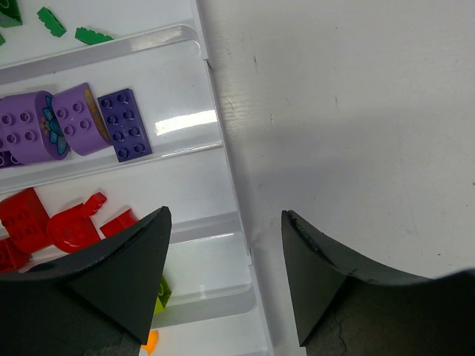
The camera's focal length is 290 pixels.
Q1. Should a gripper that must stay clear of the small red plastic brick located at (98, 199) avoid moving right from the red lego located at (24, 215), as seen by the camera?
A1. yes

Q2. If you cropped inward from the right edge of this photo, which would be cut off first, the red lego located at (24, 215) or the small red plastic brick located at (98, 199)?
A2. the small red plastic brick

